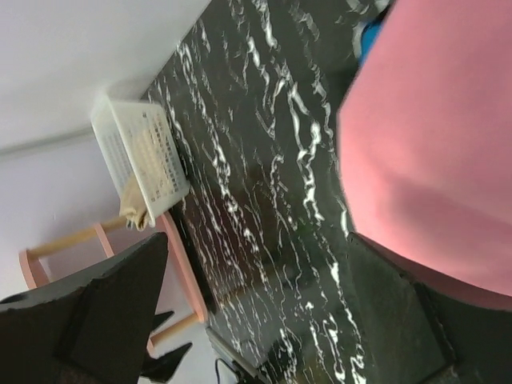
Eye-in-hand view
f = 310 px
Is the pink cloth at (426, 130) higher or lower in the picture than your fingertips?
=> higher
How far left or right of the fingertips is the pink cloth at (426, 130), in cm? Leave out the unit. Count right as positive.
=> +8.4
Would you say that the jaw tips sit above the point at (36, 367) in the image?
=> yes
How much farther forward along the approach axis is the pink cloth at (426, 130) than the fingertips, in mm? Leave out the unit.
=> 42
